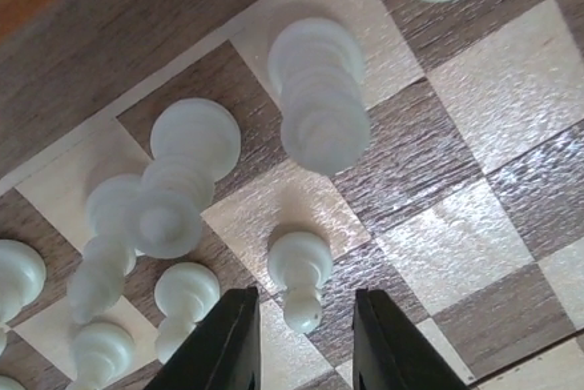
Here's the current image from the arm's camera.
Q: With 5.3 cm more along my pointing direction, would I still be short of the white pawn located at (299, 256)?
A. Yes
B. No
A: B
